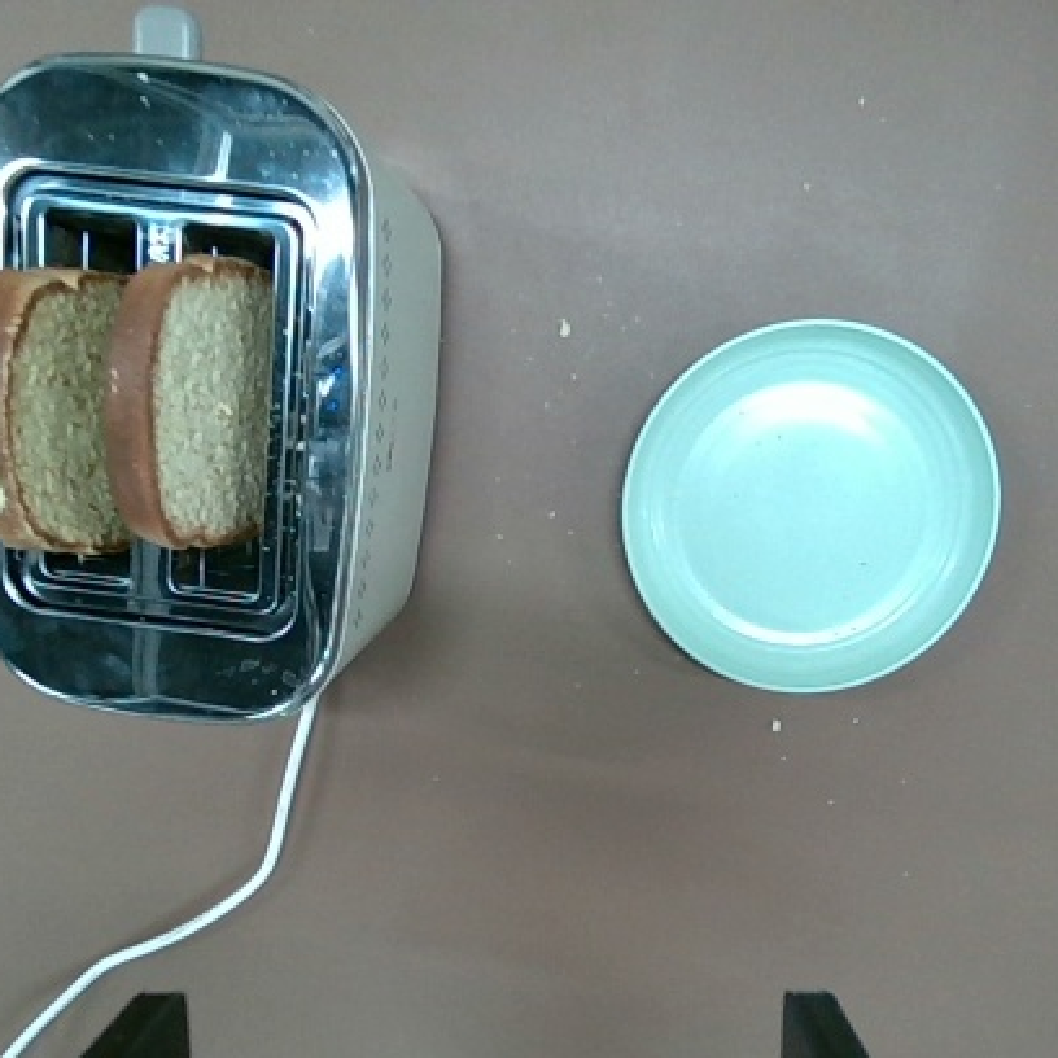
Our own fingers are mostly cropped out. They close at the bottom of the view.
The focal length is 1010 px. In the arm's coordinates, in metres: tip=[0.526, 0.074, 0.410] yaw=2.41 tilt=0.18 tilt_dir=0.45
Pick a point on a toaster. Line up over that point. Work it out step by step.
Toaster: pixel (149, 156)
Spot straight below the gripper: (585, 557)
Offset right in the picture ≈ -0.149 m
Offset up in the picture ≈ 0.179 m
Picture right, in the arm's axes = (cos(yaw), sin(yaw)) = (cos(2.41), sin(2.41)) = (-0.744, 0.668)
Picture up, in the arm's axes = (-sin(yaw), cos(yaw)) = (-0.668, -0.744)
Move = offset right × picture right + offset up × picture up = -0.149 × (-0.744, 0.668) + 0.179 × (-0.668, -0.744) = (-0.009, -0.233) m
Target = tip + move = (0.526, 0.074) + (-0.009, -0.233) = (0.517, -0.159) m
Length of the move = √((-0.009)² + (-0.233)²) = 0.233 m
Lined up already (within 0.02 m)? 0.233 ≥ 0.02, so no
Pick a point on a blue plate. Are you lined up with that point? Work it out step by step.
Blue plate: pixel (812, 481)
Spot straight below the gripper: (585, 557)
Offset right in the picture ≈ 0.124 m
Offset up in the picture ≈ 0.041 m
Picture right, in the arm's axes = (cos(yaw), sin(yaw)) = (cos(2.41), sin(2.41)) = (-0.744, 0.668)
Picture up, in the arm's axes = (-sin(yaw), cos(yaw)) = (-0.668, -0.744)
Move = offset right × picture right + offset up × picture up = 0.124 × (-0.744, 0.668) + 0.041 × (-0.668, -0.744) = (-0.120, 0.052) m
Target = tip + move = (0.526, 0.074) + (-0.120, 0.052) = (0.406, 0.126) m
Length of the move = √((-0.120)² + 0.052²) = 0.131 m
Lined up (within 0.02 m)? 0.131 ≥ 0.02, so no
